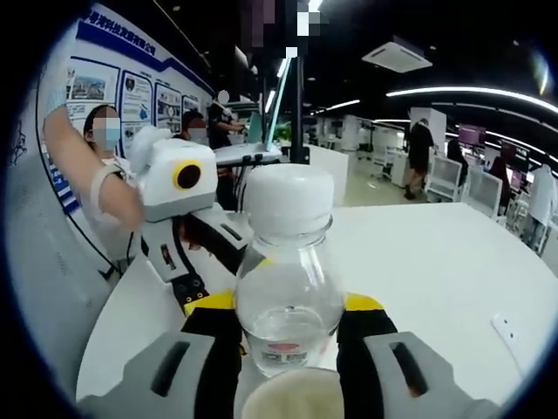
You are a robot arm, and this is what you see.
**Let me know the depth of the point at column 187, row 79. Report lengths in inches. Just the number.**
97.4

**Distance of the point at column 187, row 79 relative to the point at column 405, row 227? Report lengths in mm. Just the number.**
4018

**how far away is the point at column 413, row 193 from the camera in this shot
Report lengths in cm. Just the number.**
270.8

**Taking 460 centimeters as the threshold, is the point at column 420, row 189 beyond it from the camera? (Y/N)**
N

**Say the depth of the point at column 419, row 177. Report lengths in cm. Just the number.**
250.6

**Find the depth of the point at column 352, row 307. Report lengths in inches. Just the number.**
3.4

